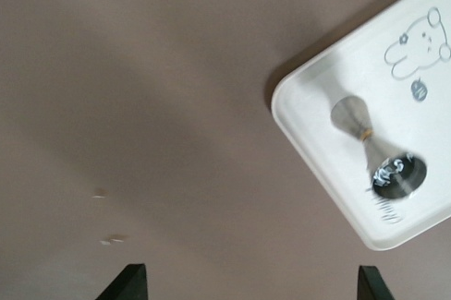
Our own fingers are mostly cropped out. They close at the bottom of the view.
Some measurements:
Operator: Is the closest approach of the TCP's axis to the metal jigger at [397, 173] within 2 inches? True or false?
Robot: false
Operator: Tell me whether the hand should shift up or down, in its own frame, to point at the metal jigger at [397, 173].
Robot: up
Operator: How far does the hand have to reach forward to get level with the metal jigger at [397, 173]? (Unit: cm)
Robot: 12.0
